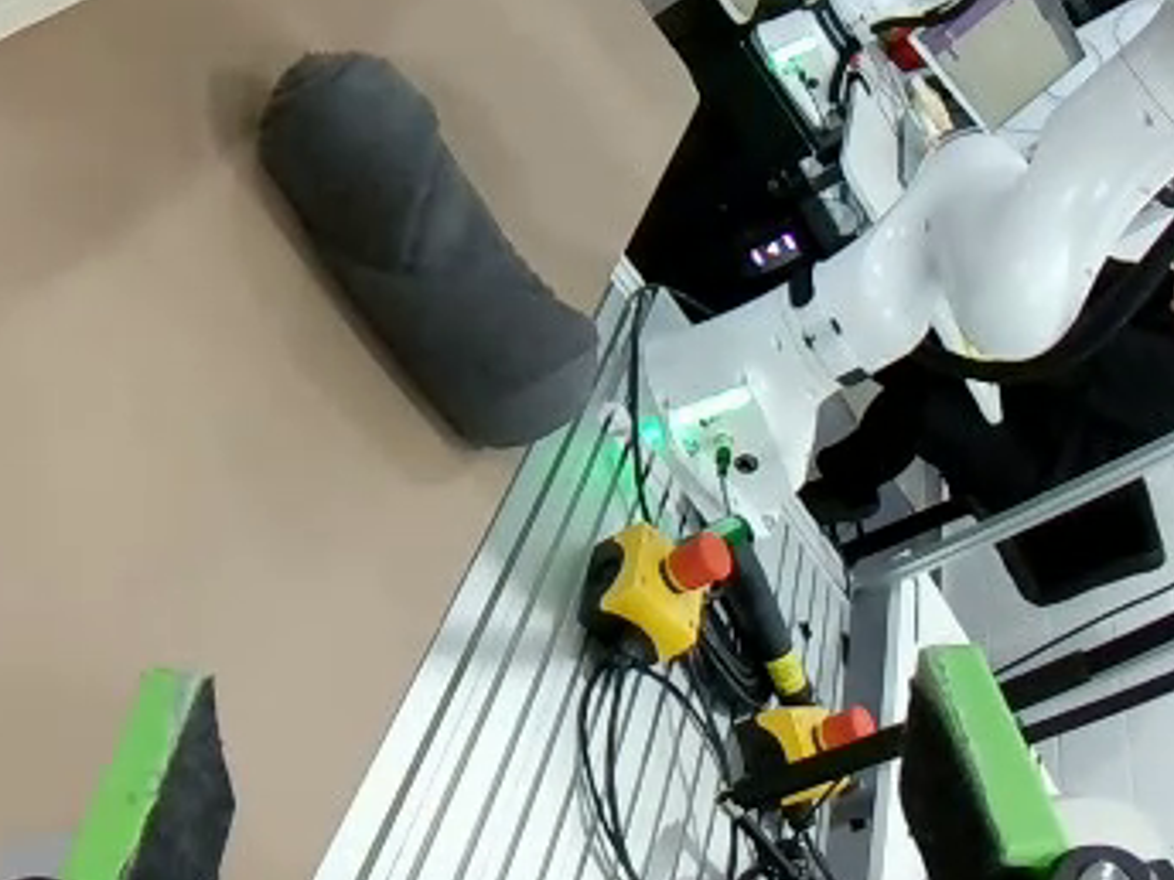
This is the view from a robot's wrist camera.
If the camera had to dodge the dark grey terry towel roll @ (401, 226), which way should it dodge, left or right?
right

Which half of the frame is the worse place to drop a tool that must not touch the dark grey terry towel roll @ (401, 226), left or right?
left

